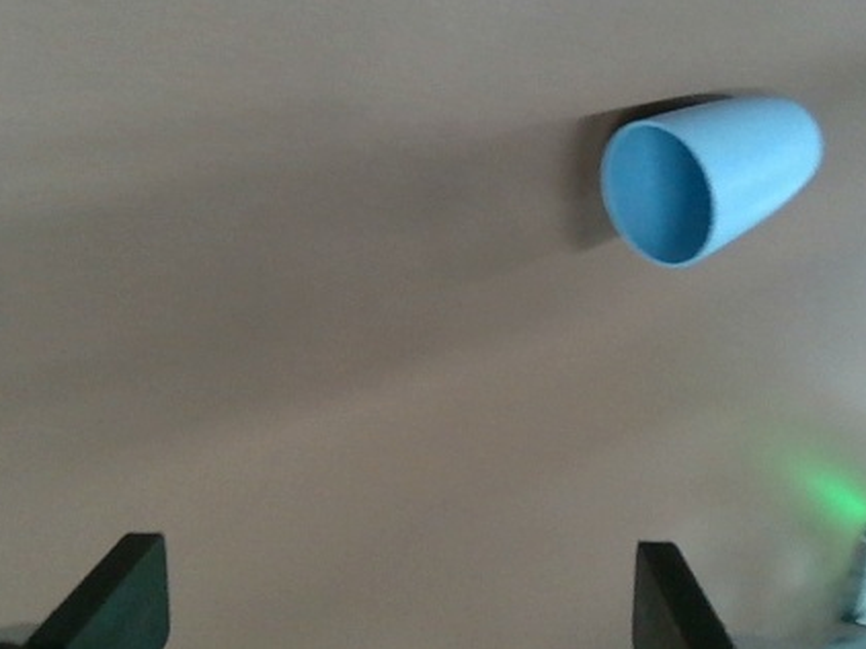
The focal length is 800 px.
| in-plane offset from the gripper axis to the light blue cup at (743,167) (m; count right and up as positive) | 0.16, 0.10 |
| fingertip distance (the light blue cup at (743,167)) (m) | 0.31 |
